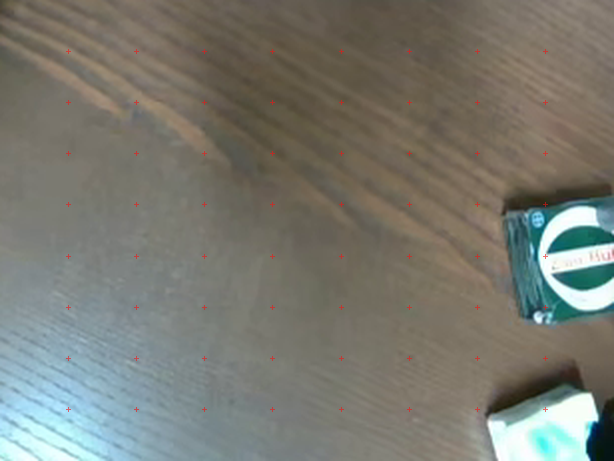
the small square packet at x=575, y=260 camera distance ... 36 cm
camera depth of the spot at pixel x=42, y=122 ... 33 cm
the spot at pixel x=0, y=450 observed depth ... 31 cm
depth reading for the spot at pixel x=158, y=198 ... 34 cm
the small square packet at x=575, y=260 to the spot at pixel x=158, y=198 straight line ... 23 cm
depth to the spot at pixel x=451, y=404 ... 36 cm
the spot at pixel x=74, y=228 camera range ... 33 cm
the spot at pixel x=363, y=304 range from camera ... 36 cm
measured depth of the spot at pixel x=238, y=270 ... 34 cm
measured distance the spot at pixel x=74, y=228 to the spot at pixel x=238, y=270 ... 9 cm
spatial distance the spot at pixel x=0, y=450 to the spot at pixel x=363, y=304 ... 20 cm
